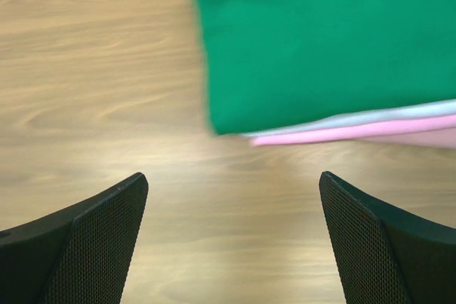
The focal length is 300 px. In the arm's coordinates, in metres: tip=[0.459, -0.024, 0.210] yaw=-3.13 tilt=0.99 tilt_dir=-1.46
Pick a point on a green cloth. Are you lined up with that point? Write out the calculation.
Green cloth: at (312, 38)
Where the gripper would land, going straight down: (262, 175)
Error right in the picture ~ 0.052 m
Error up in the picture ~ 0.119 m
Picture right, in the arm's axes = (cos(yaw), sin(yaw)) = (cos(-3.13), sin(-3.13)) = (-1.000, -0.012)
Picture up, in the arm's axes = (-sin(yaw), cos(yaw)) = (0.012, -1.000)
Move = error right * picture right + error up * picture up = 0.052 * (-1.000, -0.012) + 0.119 * (0.012, -1.000) = (-0.051, -0.120) m
New position = tip + move = (0.459, -0.024) + (-0.051, -0.120) = (0.408, -0.144) m
Distance to move = sqrt((-0.051)**2 + (-0.120)**2) = 0.130 m
Lined up (within 0.02 m)? 0.130 >= 0.02, so no
